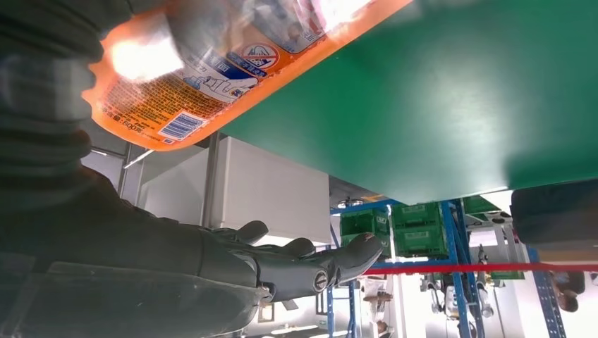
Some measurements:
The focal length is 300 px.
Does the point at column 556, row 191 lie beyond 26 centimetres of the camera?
Yes

